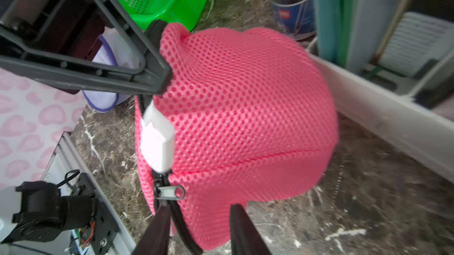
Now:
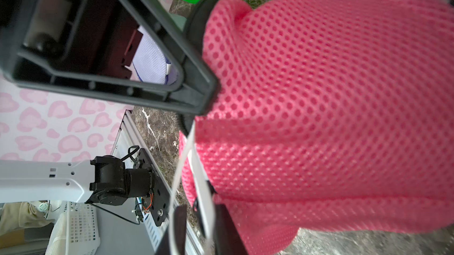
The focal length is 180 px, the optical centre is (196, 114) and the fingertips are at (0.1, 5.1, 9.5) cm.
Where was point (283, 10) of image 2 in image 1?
[210, 36]
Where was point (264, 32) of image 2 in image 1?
[200, 48]
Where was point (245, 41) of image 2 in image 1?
[187, 52]
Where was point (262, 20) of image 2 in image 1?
[198, 40]
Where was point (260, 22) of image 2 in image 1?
[196, 41]
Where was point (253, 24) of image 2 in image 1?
[192, 42]
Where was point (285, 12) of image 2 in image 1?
[212, 37]
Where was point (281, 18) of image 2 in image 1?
[210, 40]
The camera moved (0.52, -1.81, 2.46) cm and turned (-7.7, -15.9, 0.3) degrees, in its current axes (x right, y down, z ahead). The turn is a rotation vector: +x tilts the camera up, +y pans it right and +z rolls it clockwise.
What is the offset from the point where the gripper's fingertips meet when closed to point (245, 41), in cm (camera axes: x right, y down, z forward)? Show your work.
In image 1: (187, 52)
Lens distortion: small, but non-square pixels can throw off triangulation
Estimated depth ~ 7.5 cm
Right of the camera ~ 2.0 cm
Down from the camera ~ -2.9 cm
From the fingertips = (right, down, depth) - fingertips = (2.0, -2.9, 7.5) - (0.1, 5.1, 9.5) = (1.9, -8.0, -2.0) cm
Between the fingers? no
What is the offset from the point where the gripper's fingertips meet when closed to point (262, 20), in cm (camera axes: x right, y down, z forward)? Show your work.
In image 1: (198, 40)
Lens distortion: small, but non-square pixels can throw off triangulation
Estimated depth ~ 7.7 cm
Right of the camera ~ 2.8 cm
Down from the camera ~ -3.7 cm
From the fingertips = (right, down, depth) - fingertips = (2.8, -3.7, 7.7) - (0.1, 5.1, 9.5) = (2.7, -8.8, -1.8) cm
Between the fingers? no
